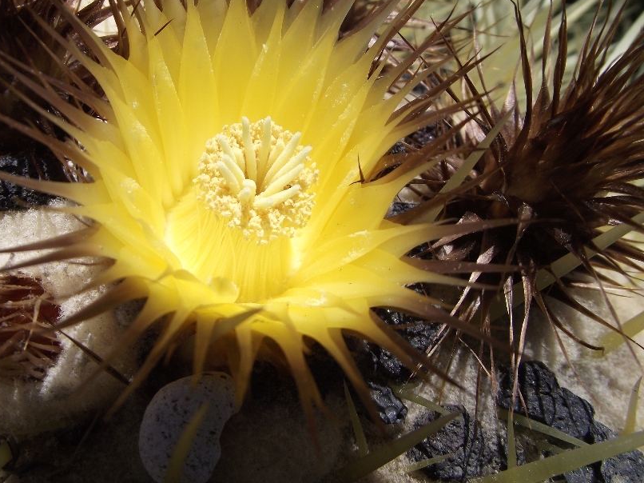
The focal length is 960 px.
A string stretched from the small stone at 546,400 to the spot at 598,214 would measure 2.1cm.
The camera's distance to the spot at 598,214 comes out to 9.6cm.
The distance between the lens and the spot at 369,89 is 10.2cm.
